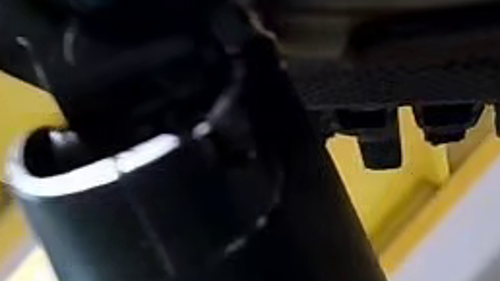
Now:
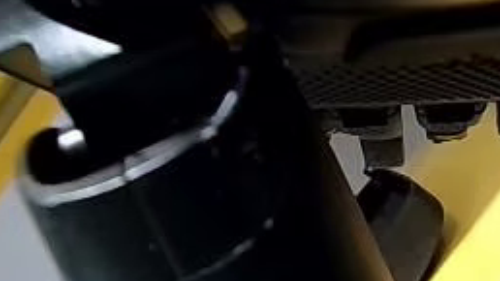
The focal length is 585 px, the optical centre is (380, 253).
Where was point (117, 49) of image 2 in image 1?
moved
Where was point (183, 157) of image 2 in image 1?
on the gripper
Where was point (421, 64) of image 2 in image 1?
on the gripper
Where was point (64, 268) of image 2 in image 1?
on the gripper
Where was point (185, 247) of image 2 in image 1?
on the gripper
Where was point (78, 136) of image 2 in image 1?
on the gripper
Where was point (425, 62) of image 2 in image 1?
on the gripper
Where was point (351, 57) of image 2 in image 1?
on the gripper
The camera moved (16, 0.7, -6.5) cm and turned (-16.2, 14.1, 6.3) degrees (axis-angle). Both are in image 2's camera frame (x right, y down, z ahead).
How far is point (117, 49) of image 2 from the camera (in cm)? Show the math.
Match in image 1: it moved, so can't triangulate
Depth by eye ≈ 5.4 cm
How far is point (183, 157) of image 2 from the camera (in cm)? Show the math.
Match in image 1: it moves with the camera, so can't triangulate
Depth by eye ≈ 5.4 cm
